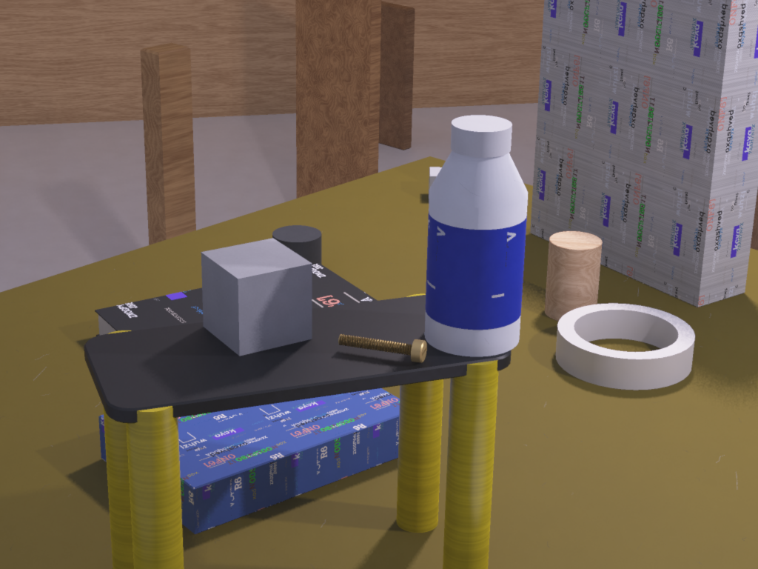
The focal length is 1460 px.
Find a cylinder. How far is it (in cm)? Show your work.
Location: (572, 272)
Edges: (571, 310), (576, 231)
Span in pixels = sqrt((576 - 571)**2 + (310 - 231)**2) = 79 px
Actual span ~ 6.2 cm
Distance from the camera = focal length * actual span / span in pixels = 1460 * 6.2 / 79 = 114.6 cm
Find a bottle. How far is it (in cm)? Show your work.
Location: (476, 242)
Edges: (470, 356), (482, 115)
Span in pixels = sqrt((482 - 470)**2 + (356 - 115)**2) = 241 px
Actual span ~ 12.2 cm
Distance from the camera = focal length * actual span / span in pixels = 1460 * 12.2 / 241 = 73.9 cm
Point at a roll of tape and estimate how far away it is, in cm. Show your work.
Location: (622, 363)
Edges: (556, 339), (692, 354)
Span in pixels = sqrt((692 - 556)**2 + (354 - 339)**2) = 137 px
Actual span ~ 9.7 cm
Distance from the camera = focal length * actual span / span in pixels = 1460 * 9.7 / 137 = 103.4 cm
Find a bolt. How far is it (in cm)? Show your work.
Location: (387, 346)
Edges: (338, 339), (425, 352)
Span in pixels = sqrt((425 - 338)**2 + (352 - 339)**2) = 88 px
Actual span ~ 4.7 cm
Distance from the camera = focal length * actual span / span in pixels = 1460 * 4.7 / 88 = 78.0 cm
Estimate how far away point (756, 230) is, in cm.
233.1
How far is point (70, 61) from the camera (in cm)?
437.0
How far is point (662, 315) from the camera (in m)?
1.09
